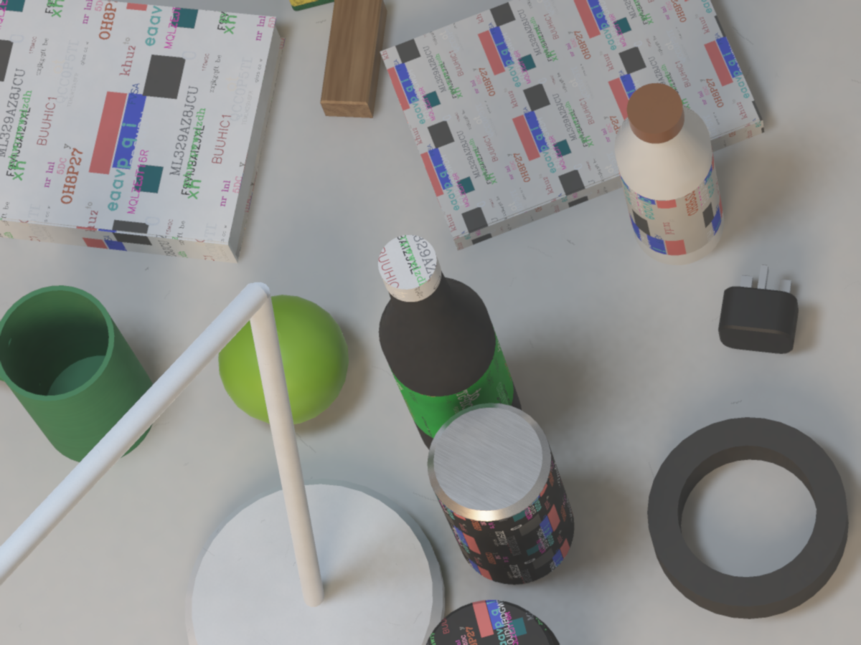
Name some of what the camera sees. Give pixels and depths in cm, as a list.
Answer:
- bottle [438, 339]: 178.4 cm
- can [501, 493]: 179.6 cm

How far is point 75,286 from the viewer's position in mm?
2013

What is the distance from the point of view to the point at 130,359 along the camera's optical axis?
1.917 meters

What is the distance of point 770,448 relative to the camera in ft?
6.191

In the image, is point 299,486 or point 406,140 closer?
point 299,486

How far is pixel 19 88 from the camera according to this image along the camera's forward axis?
2.034 meters

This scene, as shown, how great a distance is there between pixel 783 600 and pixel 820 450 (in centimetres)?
8.8

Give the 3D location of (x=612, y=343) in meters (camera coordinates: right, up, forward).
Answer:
(0.104, -0.012, 1.950)

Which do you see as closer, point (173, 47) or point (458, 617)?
point (458, 617)

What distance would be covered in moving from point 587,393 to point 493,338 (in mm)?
130

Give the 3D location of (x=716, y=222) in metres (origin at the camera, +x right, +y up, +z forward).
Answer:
(0.162, 0.057, 1.939)

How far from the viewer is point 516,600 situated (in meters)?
1.902

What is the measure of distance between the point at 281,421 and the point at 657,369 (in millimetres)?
307

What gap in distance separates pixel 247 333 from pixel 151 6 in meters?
0.242

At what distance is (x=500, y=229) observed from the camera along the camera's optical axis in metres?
1.979

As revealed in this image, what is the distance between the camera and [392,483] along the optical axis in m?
1.938

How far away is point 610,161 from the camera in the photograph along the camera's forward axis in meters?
1.972
